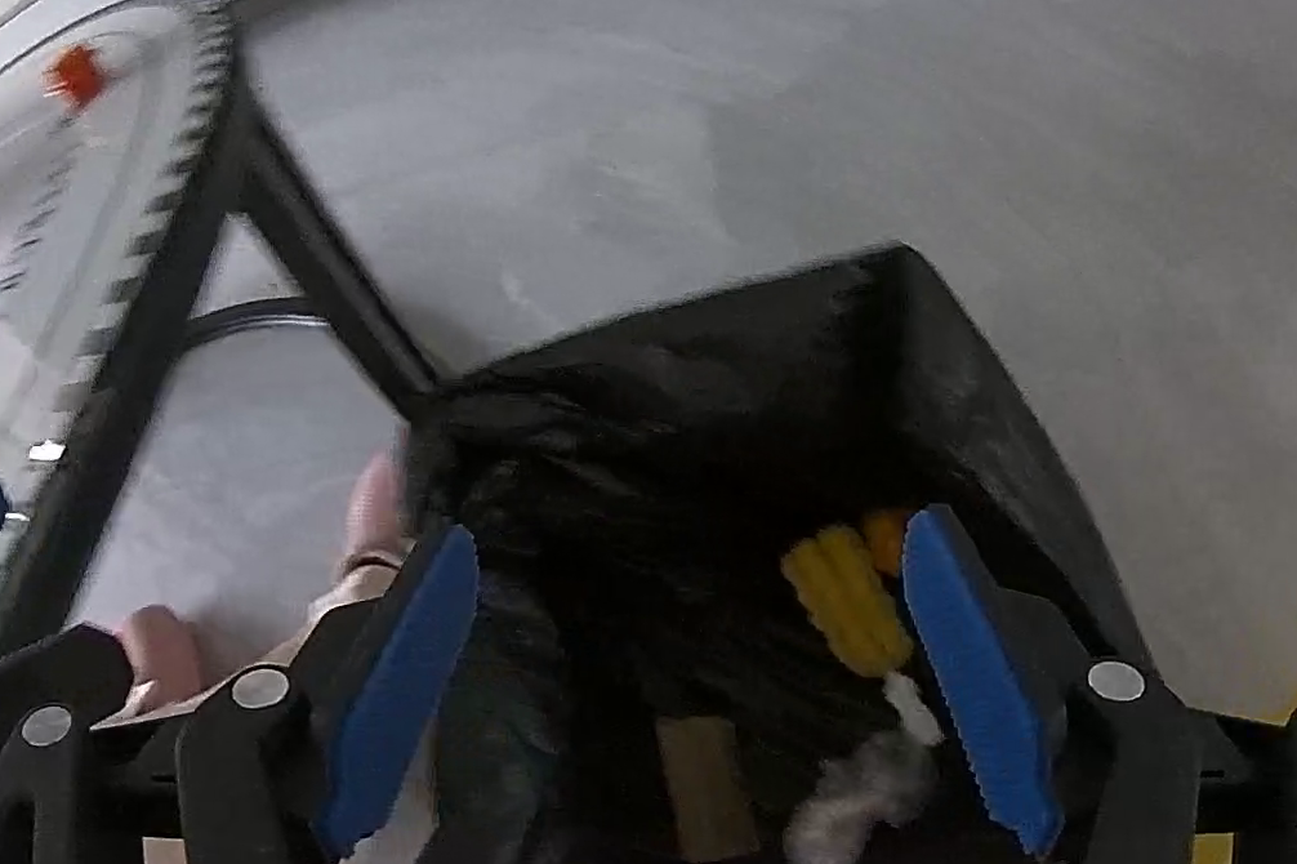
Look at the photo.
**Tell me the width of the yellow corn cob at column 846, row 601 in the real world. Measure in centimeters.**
About 5.3 centimeters.

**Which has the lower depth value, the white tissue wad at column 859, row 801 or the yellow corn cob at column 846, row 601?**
The white tissue wad sits closer.

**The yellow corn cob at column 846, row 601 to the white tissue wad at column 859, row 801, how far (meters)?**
It comes to 0.136 meters.

